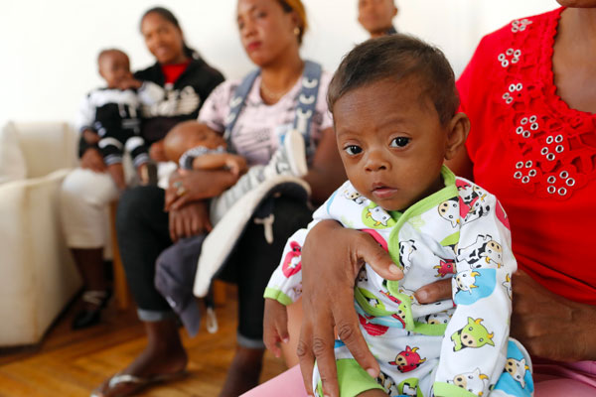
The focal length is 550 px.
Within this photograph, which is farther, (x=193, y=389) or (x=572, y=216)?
(x=193, y=389)

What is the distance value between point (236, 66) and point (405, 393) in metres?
2.16

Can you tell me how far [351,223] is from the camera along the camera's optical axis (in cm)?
78

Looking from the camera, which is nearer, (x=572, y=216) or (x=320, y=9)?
(x=572, y=216)

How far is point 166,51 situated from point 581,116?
6.60ft

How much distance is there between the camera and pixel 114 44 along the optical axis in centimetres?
285

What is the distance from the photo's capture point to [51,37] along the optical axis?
2949 mm

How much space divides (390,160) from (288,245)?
263 mm

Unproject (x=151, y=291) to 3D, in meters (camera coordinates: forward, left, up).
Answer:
(1.56, 0.42, -0.26)

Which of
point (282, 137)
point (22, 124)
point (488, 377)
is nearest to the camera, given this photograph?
point (488, 377)

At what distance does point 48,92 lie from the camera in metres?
3.02

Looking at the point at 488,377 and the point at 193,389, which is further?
the point at 193,389

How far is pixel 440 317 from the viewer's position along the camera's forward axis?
721mm

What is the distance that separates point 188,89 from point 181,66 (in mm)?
193

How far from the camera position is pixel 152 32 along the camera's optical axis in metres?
2.44

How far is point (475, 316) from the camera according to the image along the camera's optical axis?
62cm

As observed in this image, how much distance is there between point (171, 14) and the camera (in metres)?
2.48

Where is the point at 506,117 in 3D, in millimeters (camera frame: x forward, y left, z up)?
(830, -315, 122)

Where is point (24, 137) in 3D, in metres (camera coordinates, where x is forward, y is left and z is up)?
(2.59, 1.29, 0.29)

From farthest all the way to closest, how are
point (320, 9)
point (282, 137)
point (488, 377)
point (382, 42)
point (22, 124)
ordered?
1. point (22, 124)
2. point (320, 9)
3. point (282, 137)
4. point (382, 42)
5. point (488, 377)

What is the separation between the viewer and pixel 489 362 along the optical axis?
1.97 feet

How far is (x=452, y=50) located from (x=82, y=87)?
2.07 metres

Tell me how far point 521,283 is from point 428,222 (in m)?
0.15
